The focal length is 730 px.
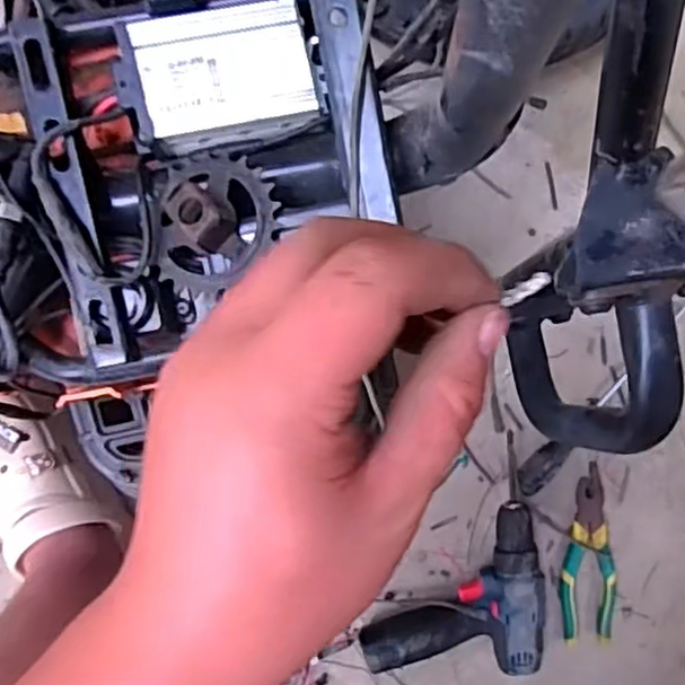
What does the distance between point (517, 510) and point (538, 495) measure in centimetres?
4.6

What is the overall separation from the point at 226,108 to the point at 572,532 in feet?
1.697

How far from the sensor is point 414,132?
46.1 cm

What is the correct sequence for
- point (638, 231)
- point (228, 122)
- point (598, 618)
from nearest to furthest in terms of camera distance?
point (638, 231), point (228, 122), point (598, 618)

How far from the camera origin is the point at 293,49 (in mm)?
480

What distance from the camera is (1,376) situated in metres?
0.504

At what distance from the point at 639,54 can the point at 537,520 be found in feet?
2.074

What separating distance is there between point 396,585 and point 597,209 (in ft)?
2.061

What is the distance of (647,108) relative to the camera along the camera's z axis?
0.201 m

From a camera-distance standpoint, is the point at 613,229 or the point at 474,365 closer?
the point at 474,365

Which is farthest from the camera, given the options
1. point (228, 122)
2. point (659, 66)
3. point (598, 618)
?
point (598, 618)

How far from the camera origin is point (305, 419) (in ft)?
0.553

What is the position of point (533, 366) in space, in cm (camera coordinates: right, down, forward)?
(9.8, 1.3, 35.9)

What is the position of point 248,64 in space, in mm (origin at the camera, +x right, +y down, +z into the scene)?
(-49, -159, 479)

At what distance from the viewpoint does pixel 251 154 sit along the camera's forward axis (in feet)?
1.613

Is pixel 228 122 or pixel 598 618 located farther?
pixel 598 618

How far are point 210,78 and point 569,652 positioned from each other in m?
0.646

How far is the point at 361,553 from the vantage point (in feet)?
0.600

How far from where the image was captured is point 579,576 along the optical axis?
73.2 cm

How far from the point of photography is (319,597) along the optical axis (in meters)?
0.180

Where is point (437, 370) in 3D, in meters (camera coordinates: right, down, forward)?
(0.027, 0.009, 0.195)

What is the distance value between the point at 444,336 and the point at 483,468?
1.898 ft
